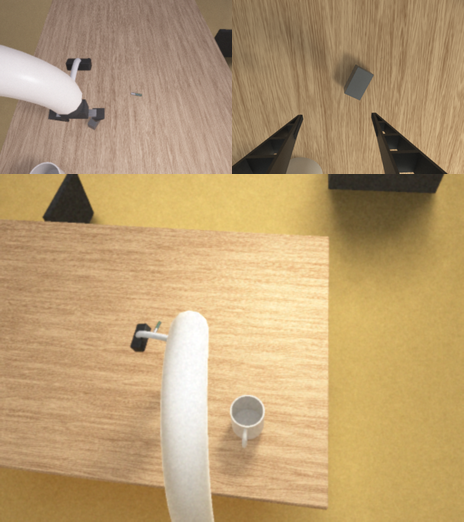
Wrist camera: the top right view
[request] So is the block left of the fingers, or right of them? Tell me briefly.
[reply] The block? right.
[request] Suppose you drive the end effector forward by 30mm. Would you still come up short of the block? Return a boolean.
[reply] true
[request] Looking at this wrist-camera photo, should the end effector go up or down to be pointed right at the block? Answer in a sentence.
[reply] Shift up, then it points at the block.
